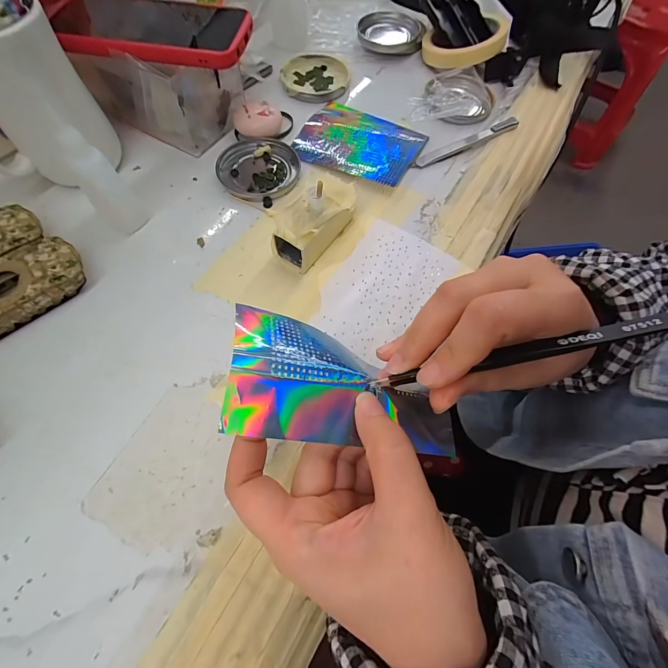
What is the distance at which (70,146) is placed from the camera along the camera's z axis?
0.768ft

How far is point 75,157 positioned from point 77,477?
22.1 cm

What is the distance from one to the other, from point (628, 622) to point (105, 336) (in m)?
0.340

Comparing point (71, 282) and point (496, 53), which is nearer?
point (71, 282)

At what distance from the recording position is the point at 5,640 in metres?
0.176

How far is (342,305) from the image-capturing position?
26.8cm

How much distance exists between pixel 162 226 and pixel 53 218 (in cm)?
9.8

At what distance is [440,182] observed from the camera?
333mm

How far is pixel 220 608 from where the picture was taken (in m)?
0.180

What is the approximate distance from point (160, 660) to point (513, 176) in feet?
1.485

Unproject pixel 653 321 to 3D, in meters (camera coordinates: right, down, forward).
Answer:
(0.135, -0.005, 0.140)

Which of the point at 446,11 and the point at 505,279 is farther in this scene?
the point at 446,11

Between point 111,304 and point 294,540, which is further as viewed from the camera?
point 111,304

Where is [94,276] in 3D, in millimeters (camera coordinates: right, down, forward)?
(-195, -47, 270)

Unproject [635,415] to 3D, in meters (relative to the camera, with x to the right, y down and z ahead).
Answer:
(0.182, 0.049, 0.201)

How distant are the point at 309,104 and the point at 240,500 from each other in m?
0.414

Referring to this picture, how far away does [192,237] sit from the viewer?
295 mm

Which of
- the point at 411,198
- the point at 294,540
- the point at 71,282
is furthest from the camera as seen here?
the point at 411,198

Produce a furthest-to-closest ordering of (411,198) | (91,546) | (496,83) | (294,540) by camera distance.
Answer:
(496,83)
(411,198)
(91,546)
(294,540)

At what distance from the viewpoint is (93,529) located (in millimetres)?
199

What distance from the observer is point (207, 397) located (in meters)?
0.234

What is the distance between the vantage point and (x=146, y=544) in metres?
0.197

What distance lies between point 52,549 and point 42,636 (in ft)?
0.133
